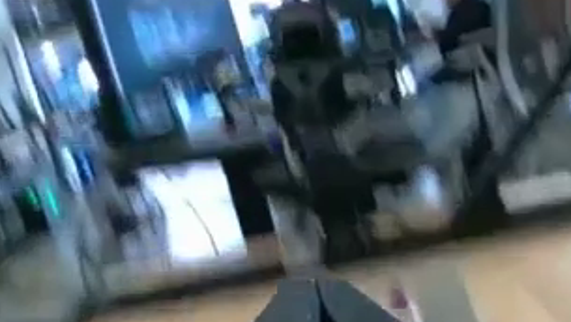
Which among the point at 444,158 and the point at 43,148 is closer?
the point at 444,158

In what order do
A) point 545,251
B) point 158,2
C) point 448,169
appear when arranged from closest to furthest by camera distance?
point 545,251 < point 448,169 < point 158,2

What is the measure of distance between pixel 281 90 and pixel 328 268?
0.30 m

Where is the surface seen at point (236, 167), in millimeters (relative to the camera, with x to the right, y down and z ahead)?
(-100, 14, 1224)

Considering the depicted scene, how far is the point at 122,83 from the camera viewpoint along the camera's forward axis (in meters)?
1.28

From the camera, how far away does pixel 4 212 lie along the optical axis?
4.26 metres

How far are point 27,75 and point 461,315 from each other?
4281mm

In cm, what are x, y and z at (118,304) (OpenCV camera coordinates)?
(-23.3, 20.0, 82.4)

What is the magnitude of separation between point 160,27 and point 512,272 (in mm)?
1006

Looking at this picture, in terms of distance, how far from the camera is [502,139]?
0.79 m

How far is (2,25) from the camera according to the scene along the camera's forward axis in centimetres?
415.9

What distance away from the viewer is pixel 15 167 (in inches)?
167.28

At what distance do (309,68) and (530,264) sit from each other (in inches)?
13.22

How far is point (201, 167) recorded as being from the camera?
4.149ft

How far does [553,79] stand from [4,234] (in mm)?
4281

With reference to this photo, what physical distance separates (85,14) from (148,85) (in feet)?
0.69

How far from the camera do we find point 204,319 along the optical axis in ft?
2.47

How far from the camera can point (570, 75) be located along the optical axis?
75.3 cm

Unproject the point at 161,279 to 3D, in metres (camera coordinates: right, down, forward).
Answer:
(-0.183, 0.175, 0.876)

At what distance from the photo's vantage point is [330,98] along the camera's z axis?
604 millimetres

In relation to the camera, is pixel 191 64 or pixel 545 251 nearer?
pixel 545 251

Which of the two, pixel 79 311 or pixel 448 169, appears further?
pixel 448 169

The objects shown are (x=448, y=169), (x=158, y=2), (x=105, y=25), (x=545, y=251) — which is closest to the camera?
(x=545, y=251)
